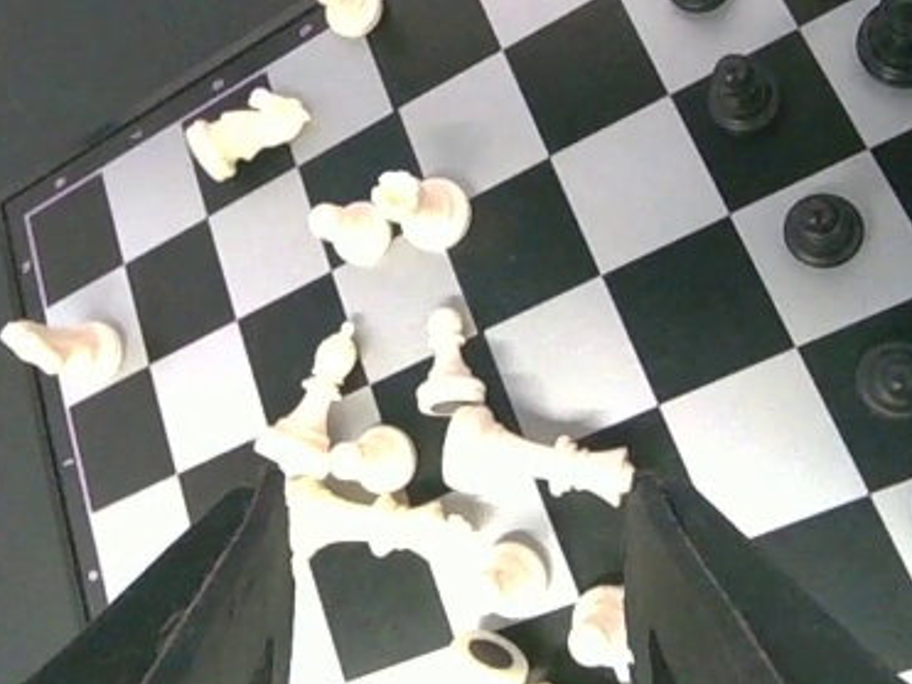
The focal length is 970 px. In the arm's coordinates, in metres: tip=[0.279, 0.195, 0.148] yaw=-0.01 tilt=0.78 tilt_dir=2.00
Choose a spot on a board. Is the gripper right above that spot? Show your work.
Board: pixel (645, 318)
Spot straight below the gripper: (680, 481)
Error right in the picture ≈ -0.006 m
Error up in the picture ≈ 0.035 m
Picture right, in the arm's axes = (cos(yaw), sin(yaw)) = (cos(-0.01), sin(-0.01)) = (1.000, -0.010)
Picture up, in the arm's axes = (-sin(yaw), cos(yaw)) = (0.010, 1.000)
Move = error right × picture right + error up × picture up = -0.006 × (1.000, -0.010) + 0.035 × (0.010, 1.000) = (-0.006, 0.035) m
New position = tip + move = (0.279, 0.195) + (-0.006, 0.035) = (0.273, 0.230) m
Distance to move = √((-0.006)² + 0.035²) = 0.036 m
Lined up (within 0.02 m)? 0.036 ≥ 0.02, so no
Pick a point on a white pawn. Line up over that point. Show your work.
White pawn: pixel (355, 6)
Spot straight below the gripper: (680, 481)
Error right in the picture ≈ -0.076 m
Error up in the picture ≈ 0.120 m
Picture right, in the arm's axes = (cos(yaw), sin(yaw)) = (cos(-0.01), sin(-0.01)) = (1.000, -0.010)
Picture up, in the arm's axes = (-sin(yaw), cos(yaw)) = (0.010, 1.000)
Move = error right × picture right + error up × picture up = -0.076 × (1.000, -0.010) + 0.120 × (0.010, 1.000) = (-0.075, 0.121) m
New position = tip + move = (0.279, 0.195) + (-0.075, 0.121) = (0.204, 0.316) m
Distance to move = √((-0.075)² + 0.121²) = 0.142 m
Already lined up (within 0.02 m)? 0.142 ≥ 0.02, so no
